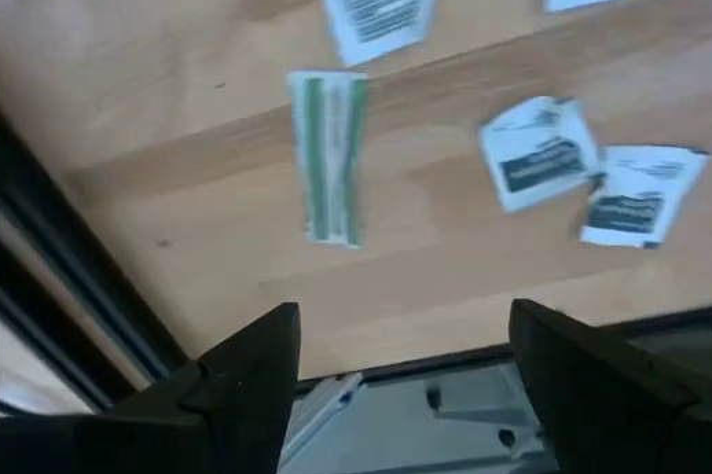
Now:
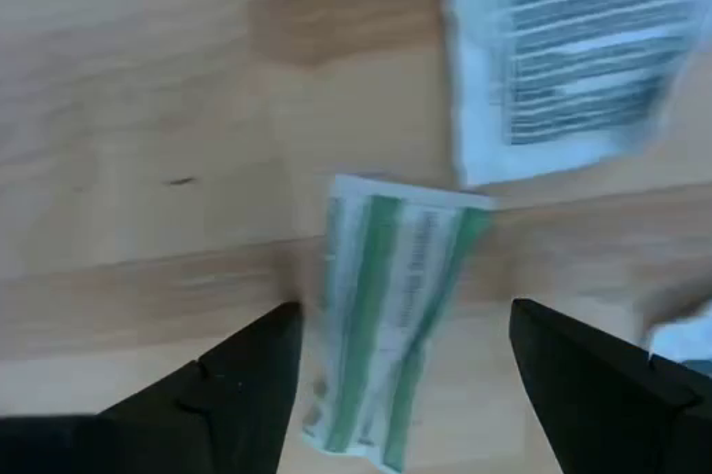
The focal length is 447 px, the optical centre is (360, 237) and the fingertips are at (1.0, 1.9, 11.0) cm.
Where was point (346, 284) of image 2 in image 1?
[305, 129]
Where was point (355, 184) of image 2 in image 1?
[298, 74]
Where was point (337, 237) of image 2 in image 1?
[295, 104]
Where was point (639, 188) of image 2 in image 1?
[441, 57]
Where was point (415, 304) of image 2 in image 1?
[344, 137]
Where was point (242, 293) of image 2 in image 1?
[259, 141]
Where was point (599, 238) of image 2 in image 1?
[431, 88]
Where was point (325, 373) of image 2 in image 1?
[307, 185]
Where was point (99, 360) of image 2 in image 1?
[199, 189]
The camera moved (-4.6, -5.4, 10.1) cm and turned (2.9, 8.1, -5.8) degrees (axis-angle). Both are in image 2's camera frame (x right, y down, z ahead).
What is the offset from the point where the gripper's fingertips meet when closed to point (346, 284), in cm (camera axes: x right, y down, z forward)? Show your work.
In image 1: (305, 129)
Lens distortion: small
Corrected for the turn = (305, 129) rotated by (-2.9, -8.1, 5.8) degrees = (251, 142)
Disparity in y = 142 - 284 = -142 px
Pixels from centre = 142 - 237 = -95 px
Depth = (focal length * move down - pixels from centre * move ahead) / disparity = (447 * (-5.4) - (-95) * 10.1) / (-142) = (-2413.8 - (-959.5)) / (-142) = -1454.3 / (-142) = 10.2 cm
Right of the camera = (x - centre x) * depth / focal length = (346 - 360) * 10.2 / 447 = -0.3 cm
Down from the camera = (y - centre y) * depth / focal length = (284 - 237) * 10.2 / 447 = 1.1 cm
Offset = (right, down, depth) - fingertips = (-0.3, 1.1, 10.2) - (1.0, 1.9, 11.0) = (-1.3, -0.8, -0.8) cm
If I closed now, would that point be between the fingertips? maybe
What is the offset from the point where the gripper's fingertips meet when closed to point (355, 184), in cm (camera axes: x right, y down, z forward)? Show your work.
In image 1: (298, 74)
Lens distortion: small
Corrected for the turn = (298, 74) rotated by (-2.9, -8.1, 5.8) degrees = (250, 86)
Disparity in x = 250 - 355 = -105 px
Pixels from centre = 250 - 360 = -110 px
Depth = (focal length * move right - pixels from centre * move ahead) / disparity = (447 * (-4.6) - (-110) * 10.1) / (-105) = (-2056.2 - (-1111)) / (-105) = -945.2 / (-105) = 9.0 cm
Right of the camera = (x - centre x) * depth / focal length = (355 - 360) * 9.0 / 447 = -0.1 cm
Down from the camera = (y - centre y) * depth / focal length = (184 - 237) * 9.0 / 447 = -1.1 cm
Offset = (right, down, depth) - fingertips = (-0.1, -1.1, 9.0) - (1.0, 1.9, 11.0) = (-1.1, -3.0, -2.0) cm
If I closed now, would that point be between the fingertips? no
